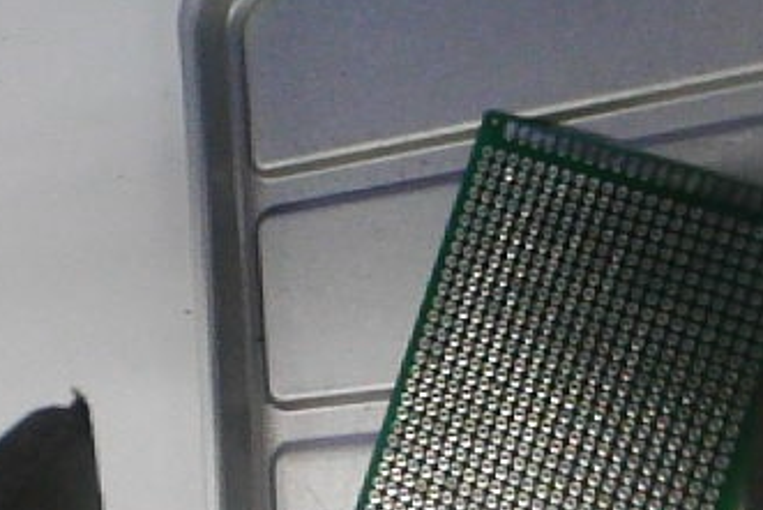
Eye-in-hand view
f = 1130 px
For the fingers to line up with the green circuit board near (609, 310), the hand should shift 3.1 cm to the right.
